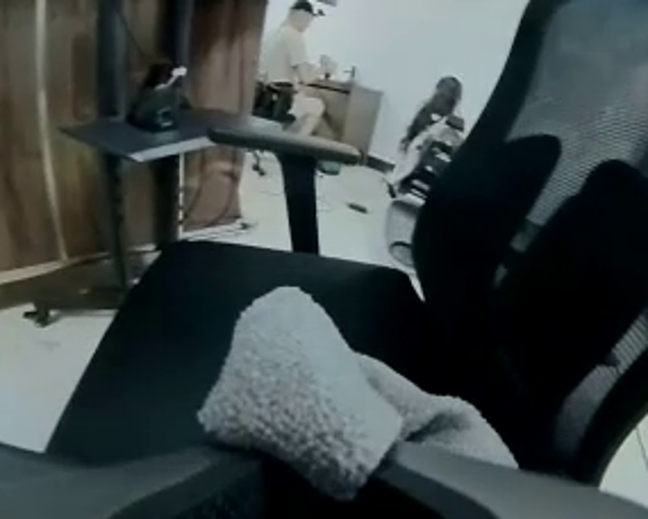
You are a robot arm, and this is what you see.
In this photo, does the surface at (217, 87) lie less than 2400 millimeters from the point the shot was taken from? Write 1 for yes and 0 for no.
1
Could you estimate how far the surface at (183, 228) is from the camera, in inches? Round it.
It's 43 inches away.
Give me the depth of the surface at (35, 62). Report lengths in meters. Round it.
0.60 meters.
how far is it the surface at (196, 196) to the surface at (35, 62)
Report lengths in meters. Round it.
Close to 0.60 meters.
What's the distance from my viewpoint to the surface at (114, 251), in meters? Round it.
I'd estimate 0.85 meters.
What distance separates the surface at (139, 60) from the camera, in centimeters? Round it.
Somewhere near 73 centimeters.
